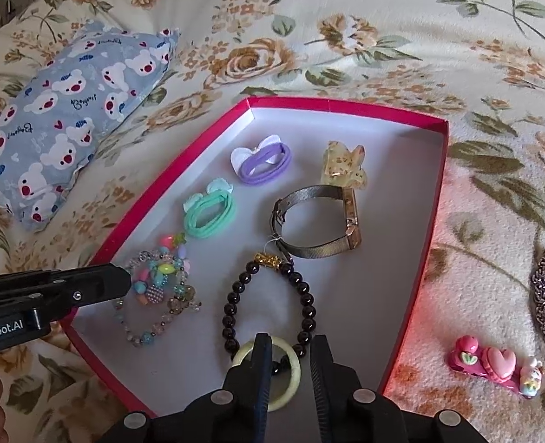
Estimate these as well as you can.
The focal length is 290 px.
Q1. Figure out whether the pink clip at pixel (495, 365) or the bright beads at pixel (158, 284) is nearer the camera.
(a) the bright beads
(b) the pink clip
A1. (b)

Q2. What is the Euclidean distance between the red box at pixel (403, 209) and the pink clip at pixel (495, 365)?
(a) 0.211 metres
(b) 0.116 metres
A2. (b)

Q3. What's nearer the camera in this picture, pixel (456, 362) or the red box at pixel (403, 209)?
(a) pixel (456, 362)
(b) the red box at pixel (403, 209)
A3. (a)

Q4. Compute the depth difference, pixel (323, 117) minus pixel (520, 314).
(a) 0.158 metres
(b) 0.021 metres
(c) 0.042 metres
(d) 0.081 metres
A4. (a)

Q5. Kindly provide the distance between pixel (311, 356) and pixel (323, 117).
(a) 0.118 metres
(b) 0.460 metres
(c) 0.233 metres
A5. (c)

